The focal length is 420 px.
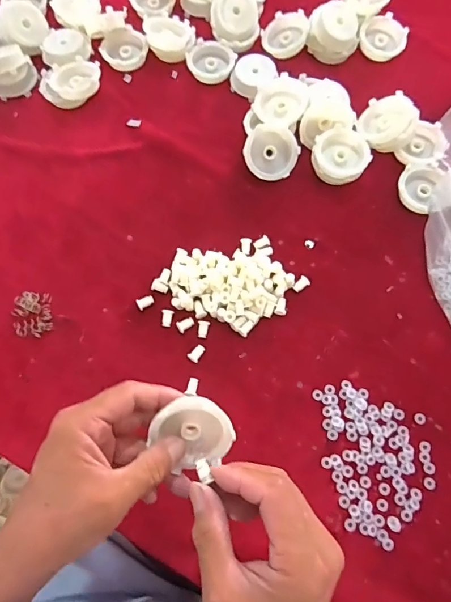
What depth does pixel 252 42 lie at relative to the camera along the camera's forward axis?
52.0 centimetres

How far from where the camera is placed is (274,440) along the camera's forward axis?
38.1cm

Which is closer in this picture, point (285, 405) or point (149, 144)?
point (285, 405)

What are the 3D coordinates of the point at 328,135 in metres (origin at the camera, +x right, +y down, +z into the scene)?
(0.112, -0.179, 0.451)

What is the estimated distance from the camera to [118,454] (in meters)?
0.302

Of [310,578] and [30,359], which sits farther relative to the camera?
[30,359]

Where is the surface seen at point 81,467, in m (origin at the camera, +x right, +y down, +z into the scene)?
(-0.088, 0.102, 0.253)

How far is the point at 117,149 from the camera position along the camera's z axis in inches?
19.03

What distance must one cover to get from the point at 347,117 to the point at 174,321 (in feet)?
0.963

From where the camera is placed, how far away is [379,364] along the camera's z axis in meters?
0.402

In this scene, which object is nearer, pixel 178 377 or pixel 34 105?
pixel 178 377

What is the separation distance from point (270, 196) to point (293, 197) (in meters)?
0.025

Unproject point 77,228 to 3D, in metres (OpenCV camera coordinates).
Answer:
(-0.160, -0.079, 0.450)

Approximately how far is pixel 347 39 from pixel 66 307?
0.447 metres

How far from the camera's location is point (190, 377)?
1.294ft

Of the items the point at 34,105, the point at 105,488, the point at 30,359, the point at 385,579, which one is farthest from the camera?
the point at 34,105

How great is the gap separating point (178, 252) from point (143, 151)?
0.141m

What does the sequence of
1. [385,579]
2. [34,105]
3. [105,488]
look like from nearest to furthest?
[105,488], [385,579], [34,105]

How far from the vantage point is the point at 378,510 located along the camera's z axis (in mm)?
359

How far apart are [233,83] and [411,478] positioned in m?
0.470

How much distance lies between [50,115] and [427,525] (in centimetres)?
58.1

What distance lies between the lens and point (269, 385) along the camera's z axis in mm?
399

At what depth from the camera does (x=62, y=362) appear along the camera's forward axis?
406 mm
